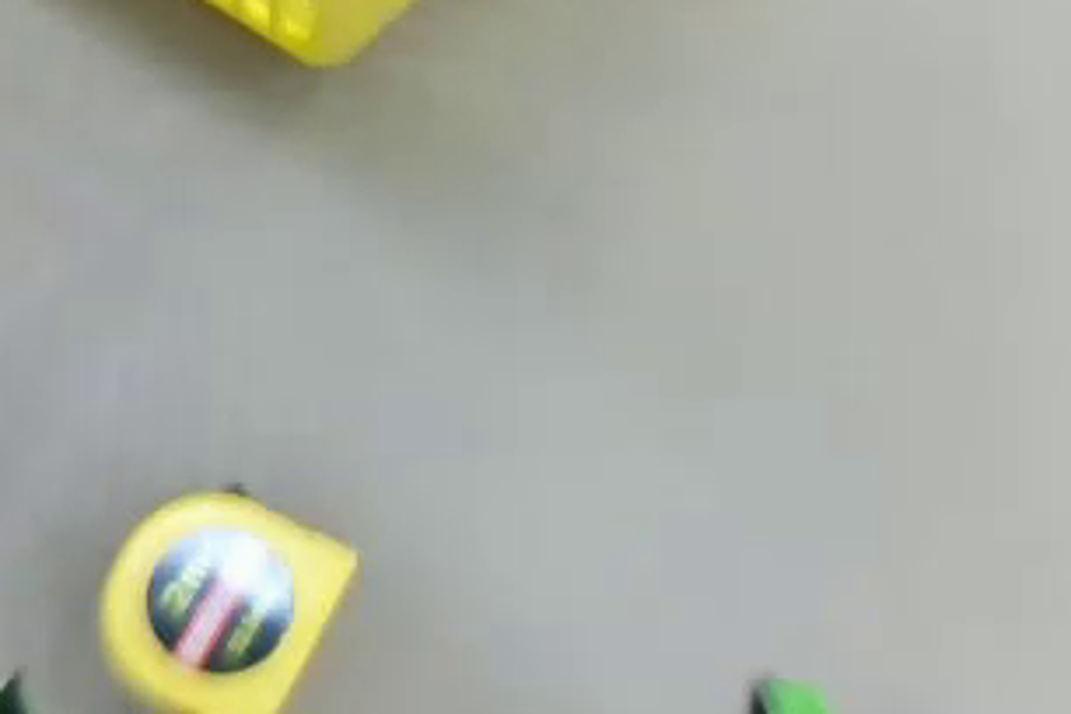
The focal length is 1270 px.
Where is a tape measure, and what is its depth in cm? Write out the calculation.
Pixel: (218, 603)
Endpoints: (118, 564), (306, 657)
Apparent span = √((306 - 118)² + (657 - 564)²) = 210 px
Actual span ≈ 5.5 cm
Distance from the camera = focal length × actual span / apparent span = 1270 × 5.5 / 210 = 33.3 cm
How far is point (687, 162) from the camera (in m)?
0.38
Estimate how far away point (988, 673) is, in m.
0.38
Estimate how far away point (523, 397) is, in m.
0.37
